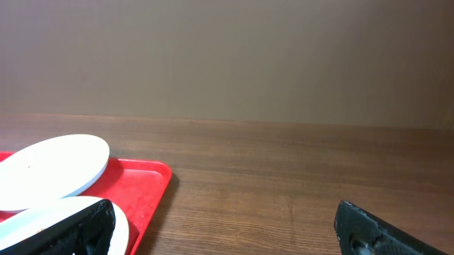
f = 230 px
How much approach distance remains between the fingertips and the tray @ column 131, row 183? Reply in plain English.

Moving straight along its axis, the tool tip reaches the level of the tray @ column 131, row 183 after 23.9 cm.

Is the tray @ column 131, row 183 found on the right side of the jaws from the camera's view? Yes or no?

no

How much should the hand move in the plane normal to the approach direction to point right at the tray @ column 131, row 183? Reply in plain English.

Aligning the claw with the tray @ column 131, row 183 in gripper coordinates takes 15.9 cm left and 17.7 cm down.

